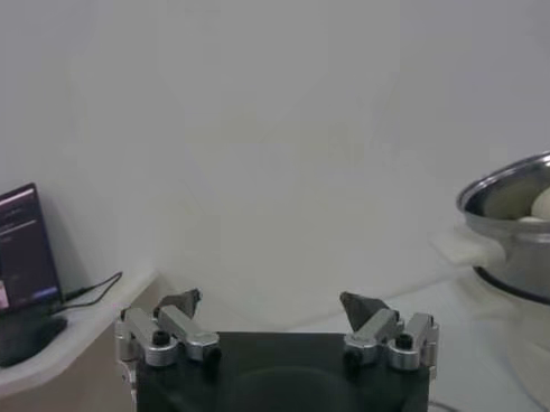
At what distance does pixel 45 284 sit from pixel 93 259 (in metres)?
0.100

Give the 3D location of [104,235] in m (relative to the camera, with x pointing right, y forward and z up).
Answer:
(-0.352, 0.743, -0.061)

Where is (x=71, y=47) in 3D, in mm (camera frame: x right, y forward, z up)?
(-388, 679, 301)

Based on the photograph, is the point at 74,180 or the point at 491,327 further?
the point at 74,180

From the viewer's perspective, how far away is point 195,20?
0.658 m

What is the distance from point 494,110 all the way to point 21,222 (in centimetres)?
91.3

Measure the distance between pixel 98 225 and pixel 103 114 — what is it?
223 mm

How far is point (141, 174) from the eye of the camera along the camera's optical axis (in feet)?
2.347

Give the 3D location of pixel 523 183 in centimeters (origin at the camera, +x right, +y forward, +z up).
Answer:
(30.6, 46.5, 2.8)

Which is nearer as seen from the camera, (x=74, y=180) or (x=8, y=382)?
(x=8, y=382)

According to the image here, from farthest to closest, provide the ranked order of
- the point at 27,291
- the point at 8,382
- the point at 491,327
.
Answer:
the point at 27,291, the point at 491,327, the point at 8,382

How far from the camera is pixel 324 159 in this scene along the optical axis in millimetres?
687

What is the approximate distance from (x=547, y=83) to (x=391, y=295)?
45.3 cm

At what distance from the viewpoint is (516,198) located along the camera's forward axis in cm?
46.4

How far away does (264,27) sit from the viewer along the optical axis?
0.652m

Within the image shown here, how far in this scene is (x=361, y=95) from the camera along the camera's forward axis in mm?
663

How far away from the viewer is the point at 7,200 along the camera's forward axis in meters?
0.715

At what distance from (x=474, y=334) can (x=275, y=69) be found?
530 mm

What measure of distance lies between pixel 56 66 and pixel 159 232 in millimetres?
376

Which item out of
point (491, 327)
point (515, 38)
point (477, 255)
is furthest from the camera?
point (515, 38)

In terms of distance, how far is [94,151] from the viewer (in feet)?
2.340

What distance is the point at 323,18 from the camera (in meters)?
0.645

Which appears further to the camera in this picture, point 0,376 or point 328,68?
point 328,68
